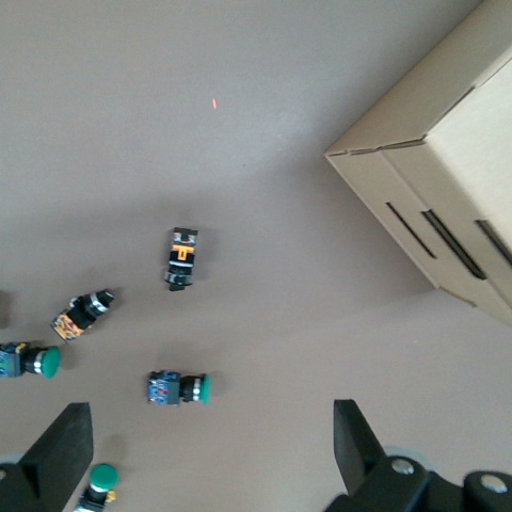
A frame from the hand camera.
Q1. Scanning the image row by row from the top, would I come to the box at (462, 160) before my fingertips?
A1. Yes.

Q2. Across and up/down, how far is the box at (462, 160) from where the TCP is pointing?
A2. Go 159 mm to the right and 111 mm up.

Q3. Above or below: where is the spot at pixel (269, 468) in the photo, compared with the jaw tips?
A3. In the photo, the spot at pixel (269, 468) is below the jaw tips.

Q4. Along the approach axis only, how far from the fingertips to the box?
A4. Something like 119 mm.

